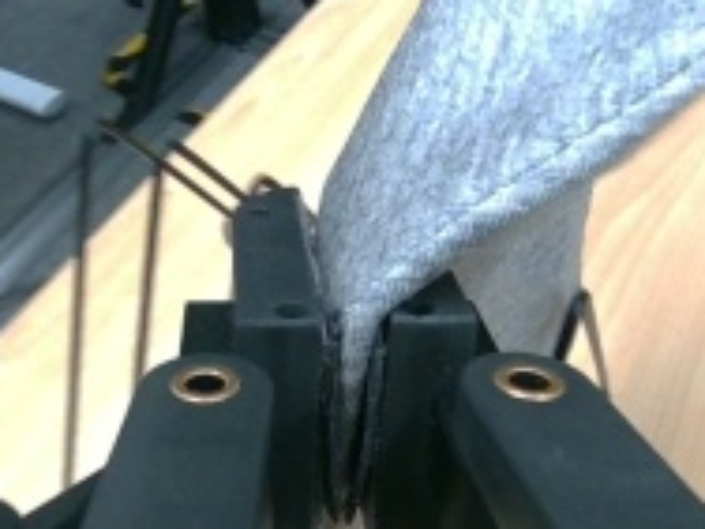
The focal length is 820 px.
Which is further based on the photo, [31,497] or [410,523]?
[31,497]

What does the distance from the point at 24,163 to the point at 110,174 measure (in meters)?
0.176

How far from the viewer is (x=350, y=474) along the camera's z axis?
0.096m

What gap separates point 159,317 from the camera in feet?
1.357

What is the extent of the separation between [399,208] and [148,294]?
1.134ft

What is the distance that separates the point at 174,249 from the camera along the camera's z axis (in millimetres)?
444

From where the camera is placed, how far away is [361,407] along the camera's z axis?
93 mm

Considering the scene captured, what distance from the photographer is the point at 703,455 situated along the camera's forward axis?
1.168ft

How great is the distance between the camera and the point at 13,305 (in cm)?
123.8

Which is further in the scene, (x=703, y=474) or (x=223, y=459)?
(x=703, y=474)

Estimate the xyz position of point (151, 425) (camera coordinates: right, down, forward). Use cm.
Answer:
(-1.7, 1.4, 6.8)

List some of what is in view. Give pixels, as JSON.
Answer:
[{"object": "cloth", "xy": [575, 65]}]

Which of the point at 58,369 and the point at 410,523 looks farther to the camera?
the point at 58,369

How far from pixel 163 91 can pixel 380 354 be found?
151.1 centimetres

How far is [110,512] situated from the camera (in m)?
0.059

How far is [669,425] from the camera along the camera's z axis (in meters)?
0.365

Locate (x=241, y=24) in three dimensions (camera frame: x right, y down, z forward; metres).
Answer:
(-0.218, -0.466, 1.572)

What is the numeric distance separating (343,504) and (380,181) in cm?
4.0
